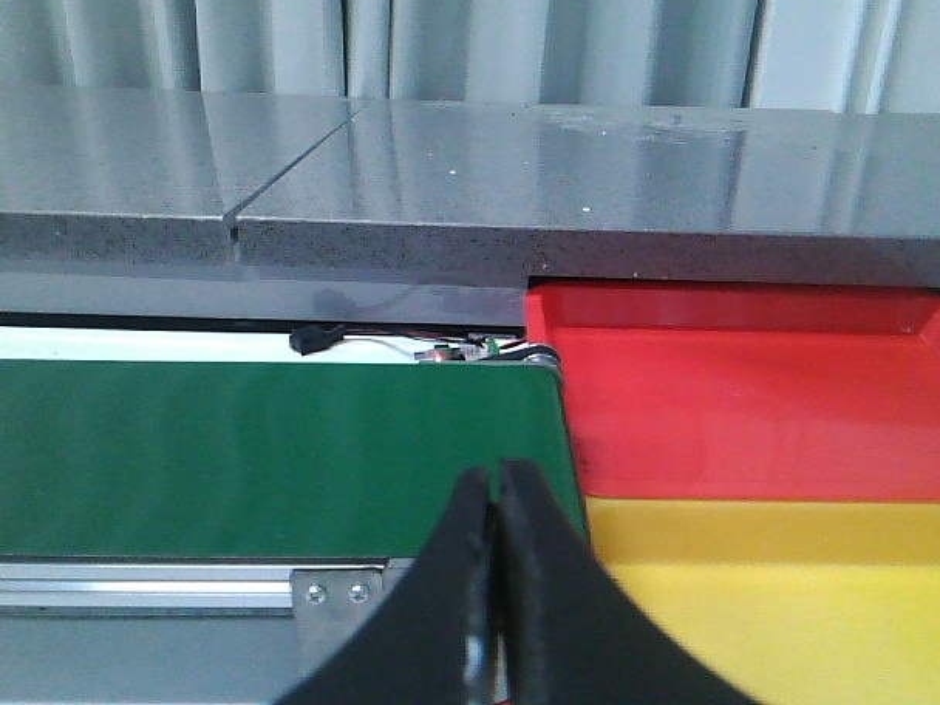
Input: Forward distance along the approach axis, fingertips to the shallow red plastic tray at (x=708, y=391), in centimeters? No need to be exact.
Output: Estimated 37 cm.
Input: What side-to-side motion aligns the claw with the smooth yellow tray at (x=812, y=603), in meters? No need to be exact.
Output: That's 0.14 m right.
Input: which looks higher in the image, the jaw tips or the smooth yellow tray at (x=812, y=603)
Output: The jaw tips are higher in the image.
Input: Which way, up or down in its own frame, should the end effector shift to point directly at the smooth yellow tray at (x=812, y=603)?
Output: Shift down.
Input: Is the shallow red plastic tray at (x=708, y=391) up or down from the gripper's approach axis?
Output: The gripper should go down.
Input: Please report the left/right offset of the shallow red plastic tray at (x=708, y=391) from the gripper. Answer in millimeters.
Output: 144 mm right or so.
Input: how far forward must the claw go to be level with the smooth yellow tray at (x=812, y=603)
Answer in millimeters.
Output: About 187 mm, forward only.
